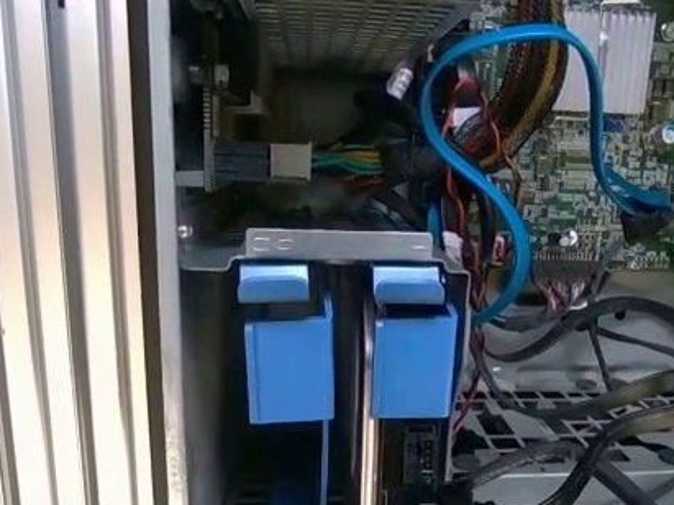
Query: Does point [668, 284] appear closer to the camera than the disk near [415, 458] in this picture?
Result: no
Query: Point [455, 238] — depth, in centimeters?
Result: 24.1 centimeters
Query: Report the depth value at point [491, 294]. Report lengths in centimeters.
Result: 30.7 centimeters
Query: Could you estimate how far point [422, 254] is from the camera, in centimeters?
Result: 15.4 centimeters
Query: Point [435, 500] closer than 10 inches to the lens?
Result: yes
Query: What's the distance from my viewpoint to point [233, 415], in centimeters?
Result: 24.9 centimeters
